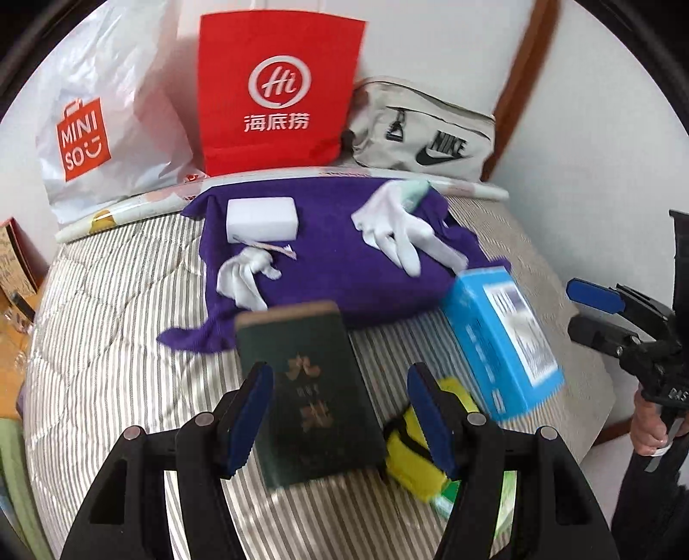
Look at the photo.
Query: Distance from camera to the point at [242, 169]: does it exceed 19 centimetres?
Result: Yes
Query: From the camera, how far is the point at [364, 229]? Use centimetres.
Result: Around 32 centimetres
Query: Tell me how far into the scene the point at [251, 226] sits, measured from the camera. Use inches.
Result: Around 11 inches
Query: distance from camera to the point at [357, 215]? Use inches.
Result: Around 13 inches
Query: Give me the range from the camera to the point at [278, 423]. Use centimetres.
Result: Around 14 centimetres
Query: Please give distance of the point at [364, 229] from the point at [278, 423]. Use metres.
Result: Around 0.25 metres
